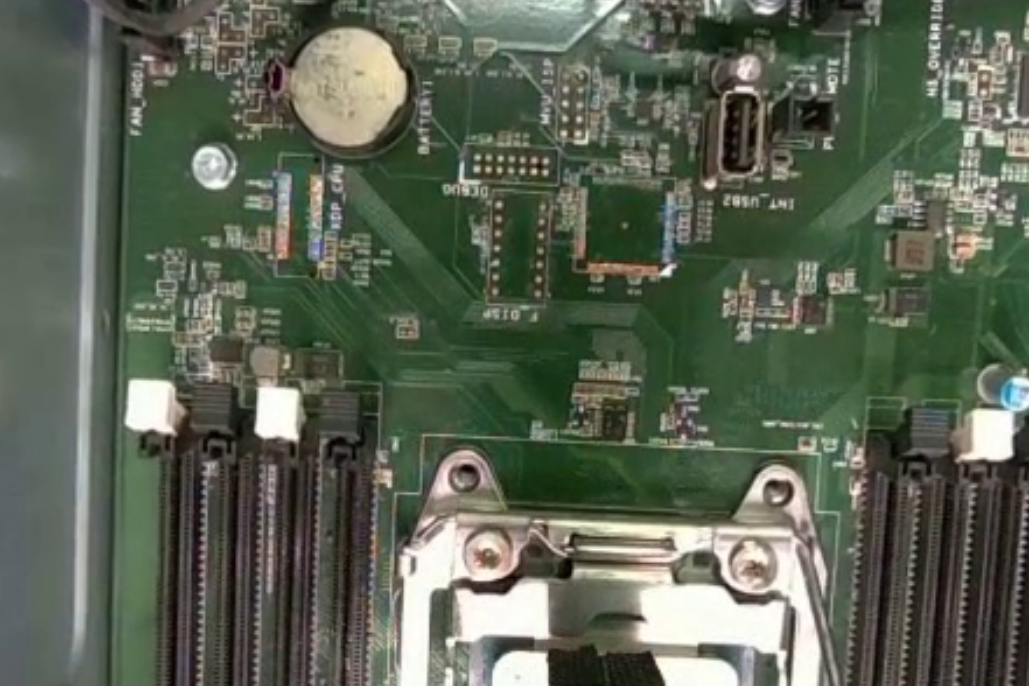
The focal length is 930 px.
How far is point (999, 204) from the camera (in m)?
0.164
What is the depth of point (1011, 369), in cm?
16.5
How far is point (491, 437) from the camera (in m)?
0.165
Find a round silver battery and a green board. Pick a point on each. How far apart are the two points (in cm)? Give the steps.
Round silver battery: at (351, 82), depth: about 15.4 cm
Green board: at (505, 341), depth: about 16.4 cm
Difference in the image plane: about 5.0 cm
Depth difference = 16.4 - 15.4 = 1.0 cm
Total distance = sqrt(difference in the image plane^2 + depth difference^2) = sqrt(5.0^2 + 1.0^2) = 5.1 cm
